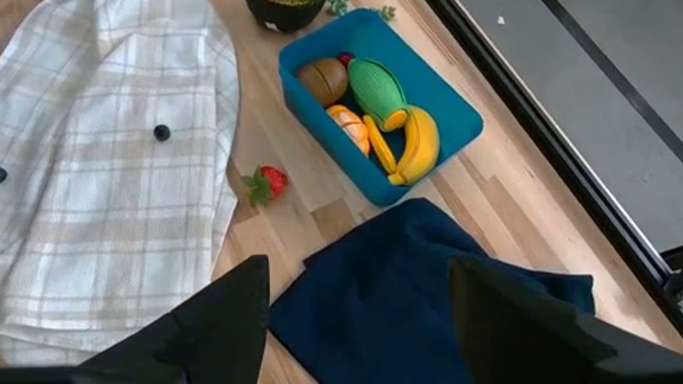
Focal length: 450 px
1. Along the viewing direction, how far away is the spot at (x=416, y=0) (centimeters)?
59.3cm, roughly.
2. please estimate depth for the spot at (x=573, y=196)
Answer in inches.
Close to 20.0in.
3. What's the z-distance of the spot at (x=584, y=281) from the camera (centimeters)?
42.5cm.
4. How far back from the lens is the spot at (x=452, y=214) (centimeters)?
47.3cm.
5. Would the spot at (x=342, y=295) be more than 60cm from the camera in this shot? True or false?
False.
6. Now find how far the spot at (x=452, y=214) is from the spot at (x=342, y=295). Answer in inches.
That's roughly 5.8in.
